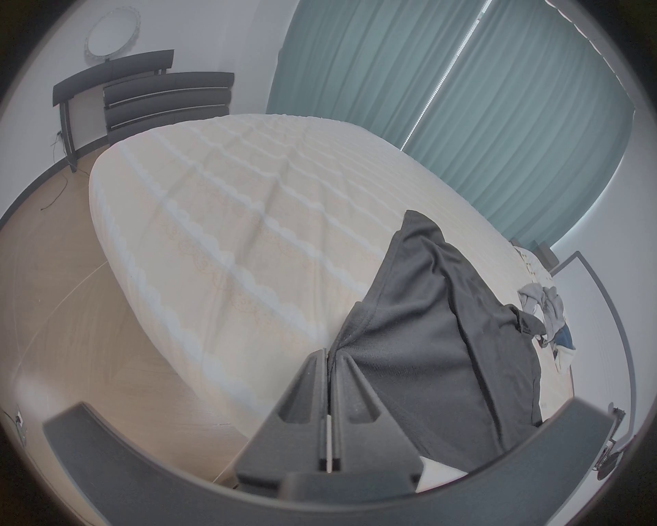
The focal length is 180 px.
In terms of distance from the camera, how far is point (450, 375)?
15.8cm

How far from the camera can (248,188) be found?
0.748 feet

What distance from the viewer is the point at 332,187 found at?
0.314 m

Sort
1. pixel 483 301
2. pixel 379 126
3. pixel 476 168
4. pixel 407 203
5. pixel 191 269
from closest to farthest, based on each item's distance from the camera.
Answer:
pixel 191 269, pixel 483 301, pixel 407 203, pixel 476 168, pixel 379 126

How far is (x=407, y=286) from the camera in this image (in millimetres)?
214

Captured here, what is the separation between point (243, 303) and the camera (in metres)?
0.143

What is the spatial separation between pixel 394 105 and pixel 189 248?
5.768 feet

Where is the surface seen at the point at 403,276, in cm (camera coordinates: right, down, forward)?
(10.1, 1.9, 22.4)

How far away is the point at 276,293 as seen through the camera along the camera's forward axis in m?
0.160

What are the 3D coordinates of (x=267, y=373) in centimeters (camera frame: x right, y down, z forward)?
(-4.7, 8.5, 11.8)

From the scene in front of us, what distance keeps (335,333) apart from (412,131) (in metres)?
1.700

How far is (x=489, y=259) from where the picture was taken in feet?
1.550

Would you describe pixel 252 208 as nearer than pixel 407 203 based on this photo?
Yes

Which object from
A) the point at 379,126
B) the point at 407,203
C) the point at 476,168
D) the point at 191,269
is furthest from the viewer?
the point at 379,126

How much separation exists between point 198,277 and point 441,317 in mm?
278

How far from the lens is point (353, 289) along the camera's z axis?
0.195 meters

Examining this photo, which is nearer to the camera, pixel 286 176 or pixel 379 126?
pixel 286 176

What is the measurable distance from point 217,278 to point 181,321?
4.9cm

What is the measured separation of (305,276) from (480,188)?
174.1 centimetres

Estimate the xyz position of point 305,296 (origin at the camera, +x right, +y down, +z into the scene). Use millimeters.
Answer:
(-22, 32, 170)

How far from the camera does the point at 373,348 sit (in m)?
0.142

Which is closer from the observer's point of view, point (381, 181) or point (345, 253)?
point (345, 253)

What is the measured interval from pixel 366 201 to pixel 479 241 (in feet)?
1.742
